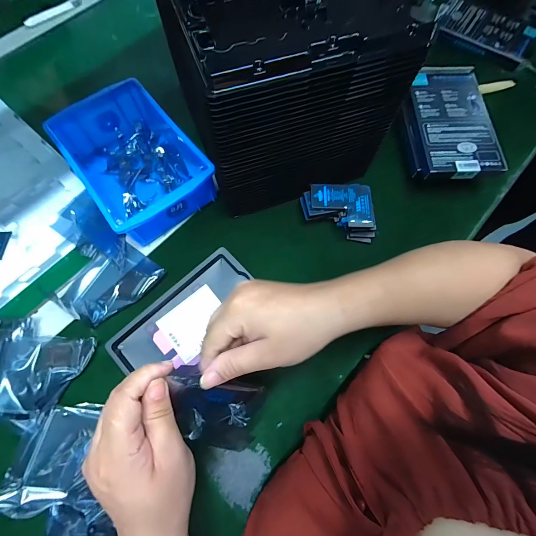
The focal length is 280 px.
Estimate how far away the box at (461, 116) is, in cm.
37.9
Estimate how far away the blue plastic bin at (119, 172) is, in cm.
36.0
